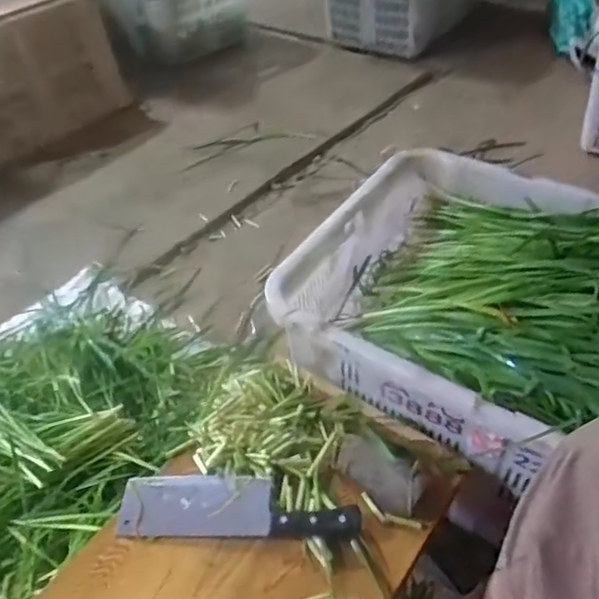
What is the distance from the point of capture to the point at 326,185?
5.673ft

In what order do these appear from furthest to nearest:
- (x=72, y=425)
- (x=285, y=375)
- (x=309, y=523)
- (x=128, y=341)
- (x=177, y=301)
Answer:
(x=177, y=301) > (x=128, y=341) > (x=72, y=425) > (x=285, y=375) > (x=309, y=523)

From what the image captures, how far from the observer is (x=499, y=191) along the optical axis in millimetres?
1010

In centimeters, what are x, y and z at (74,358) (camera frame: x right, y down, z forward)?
(-43.8, 11.5, 113.5)

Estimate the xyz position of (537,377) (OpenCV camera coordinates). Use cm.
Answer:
(27.7, 9.2, 68.2)

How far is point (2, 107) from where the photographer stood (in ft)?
6.116

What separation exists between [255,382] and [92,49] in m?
1.695

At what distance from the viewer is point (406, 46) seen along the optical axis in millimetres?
2420

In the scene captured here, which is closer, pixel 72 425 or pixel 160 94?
pixel 72 425

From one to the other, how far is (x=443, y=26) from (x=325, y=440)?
7.339 feet

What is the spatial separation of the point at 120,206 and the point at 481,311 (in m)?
1.210

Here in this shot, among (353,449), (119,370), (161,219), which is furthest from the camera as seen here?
(161,219)

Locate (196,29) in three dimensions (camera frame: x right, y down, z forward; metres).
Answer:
(-0.449, -1.175, 2.541)

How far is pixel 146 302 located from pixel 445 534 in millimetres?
815

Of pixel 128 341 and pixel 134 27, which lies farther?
pixel 134 27

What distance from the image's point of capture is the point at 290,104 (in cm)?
234.6

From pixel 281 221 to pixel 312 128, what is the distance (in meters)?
0.697

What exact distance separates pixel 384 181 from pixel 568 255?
32.5cm

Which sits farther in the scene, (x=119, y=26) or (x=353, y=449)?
(x=119, y=26)

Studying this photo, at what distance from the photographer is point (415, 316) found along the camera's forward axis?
0.827m

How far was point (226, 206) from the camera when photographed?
1684mm

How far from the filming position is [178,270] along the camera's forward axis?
147.9cm

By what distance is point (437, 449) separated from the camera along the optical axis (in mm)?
724
